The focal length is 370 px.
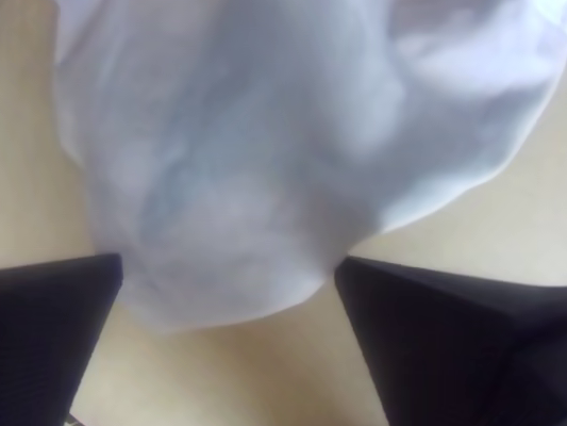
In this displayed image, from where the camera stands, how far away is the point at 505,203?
0.12m

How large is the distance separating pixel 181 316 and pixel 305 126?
93 mm

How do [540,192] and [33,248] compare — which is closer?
[540,192]

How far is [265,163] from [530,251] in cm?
11.0

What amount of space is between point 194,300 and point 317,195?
63 millimetres

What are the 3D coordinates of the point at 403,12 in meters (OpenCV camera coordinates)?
(0.044, -0.067, 0.108)

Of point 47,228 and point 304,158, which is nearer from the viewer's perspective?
point 304,158

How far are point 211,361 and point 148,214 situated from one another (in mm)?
81

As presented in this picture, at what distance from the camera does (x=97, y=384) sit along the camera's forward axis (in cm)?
18.7

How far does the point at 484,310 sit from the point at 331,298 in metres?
0.09

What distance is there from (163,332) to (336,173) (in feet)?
0.37

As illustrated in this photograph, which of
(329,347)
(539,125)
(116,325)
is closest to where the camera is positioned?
(539,125)

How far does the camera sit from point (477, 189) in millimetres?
121

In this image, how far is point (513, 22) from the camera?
0.09m

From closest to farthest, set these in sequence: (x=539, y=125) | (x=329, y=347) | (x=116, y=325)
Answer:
(x=539, y=125) → (x=329, y=347) → (x=116, y=325)

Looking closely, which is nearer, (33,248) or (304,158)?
(304,158)

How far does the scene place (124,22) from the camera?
111 mm

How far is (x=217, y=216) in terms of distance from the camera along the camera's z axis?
0.12 metres

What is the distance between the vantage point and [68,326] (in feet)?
0.24

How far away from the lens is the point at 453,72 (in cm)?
10.6

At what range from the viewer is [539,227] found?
11.9 centimetres

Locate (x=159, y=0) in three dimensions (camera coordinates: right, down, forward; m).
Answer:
(-0.042, -0.074, 0.107)

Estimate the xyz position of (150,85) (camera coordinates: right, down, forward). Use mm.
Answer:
(-46, -44, 115)
